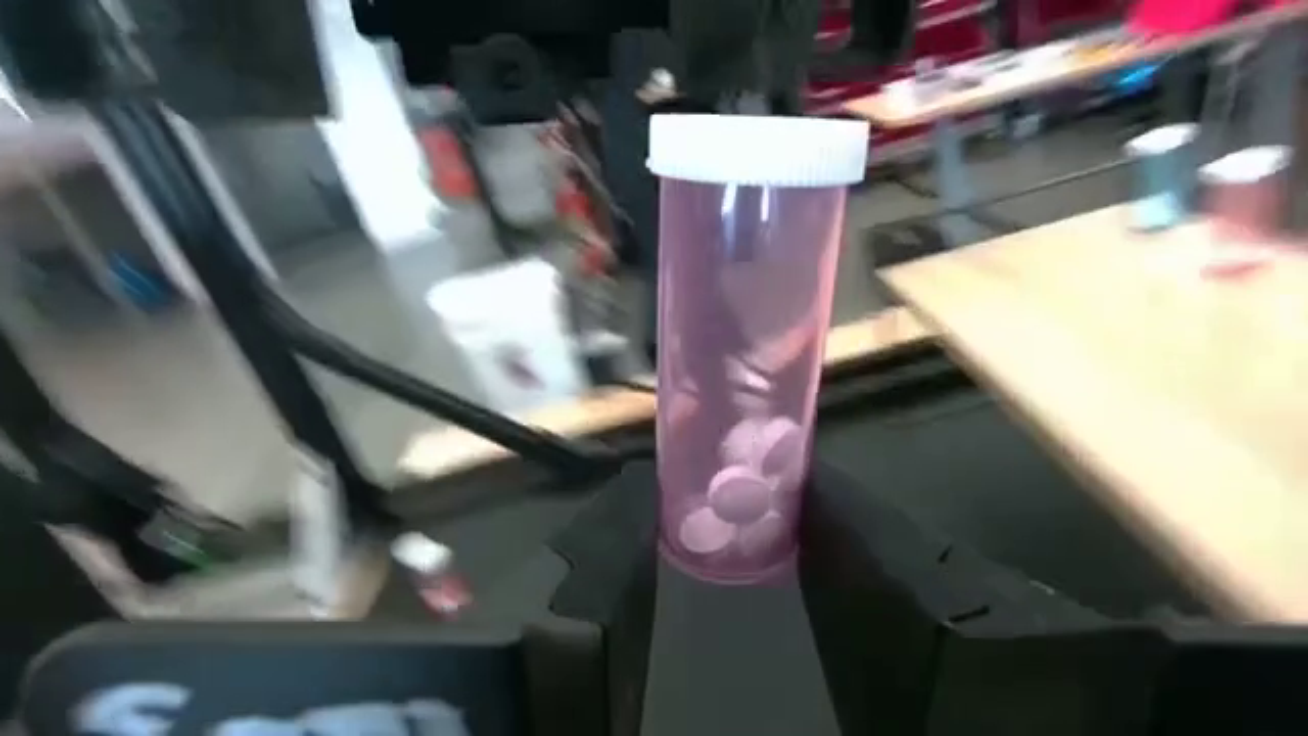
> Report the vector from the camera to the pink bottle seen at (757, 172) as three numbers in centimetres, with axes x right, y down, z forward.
(1.1, -2.2, 7.3)
